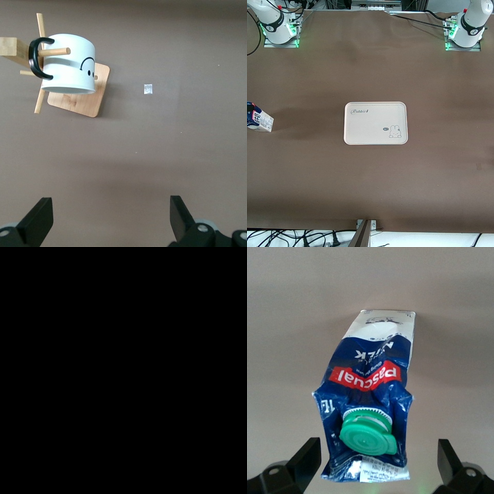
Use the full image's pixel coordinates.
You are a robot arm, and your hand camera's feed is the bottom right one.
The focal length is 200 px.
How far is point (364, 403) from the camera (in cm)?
11.7
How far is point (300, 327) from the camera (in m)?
0.29
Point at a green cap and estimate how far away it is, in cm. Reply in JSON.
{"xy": [368, 434], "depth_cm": 11.2}
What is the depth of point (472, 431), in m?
0.38
